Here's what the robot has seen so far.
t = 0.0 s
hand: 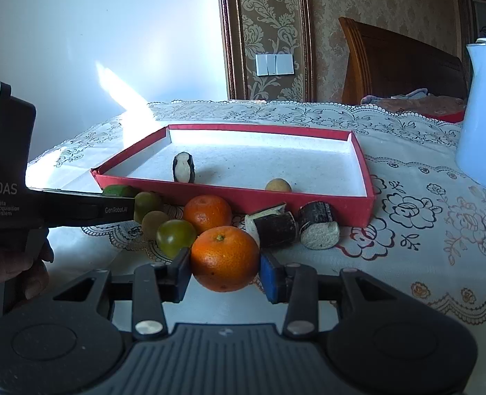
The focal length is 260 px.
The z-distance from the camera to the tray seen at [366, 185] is 247 mm.
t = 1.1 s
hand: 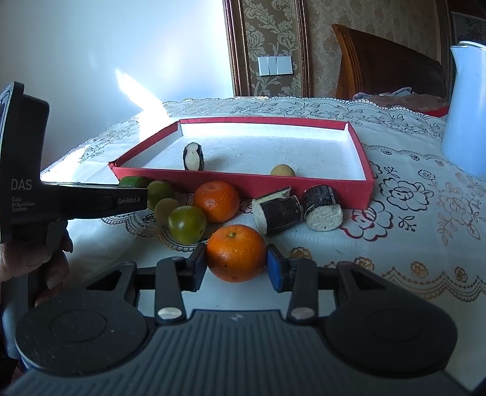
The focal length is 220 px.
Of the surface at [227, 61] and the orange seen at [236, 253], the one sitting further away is the surface at [227, 61].
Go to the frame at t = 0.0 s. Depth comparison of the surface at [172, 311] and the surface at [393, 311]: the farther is the surface at [172, 311].
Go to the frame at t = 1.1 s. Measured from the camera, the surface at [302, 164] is 285 mm away.
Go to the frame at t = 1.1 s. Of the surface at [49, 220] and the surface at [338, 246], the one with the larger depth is the surface at [338, 246].
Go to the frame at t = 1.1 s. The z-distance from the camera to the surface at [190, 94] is 914 mm.
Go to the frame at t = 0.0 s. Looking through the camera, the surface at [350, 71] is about 1101 mm away.
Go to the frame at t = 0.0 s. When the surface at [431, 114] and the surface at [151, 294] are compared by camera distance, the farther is the surface at [431, 114].
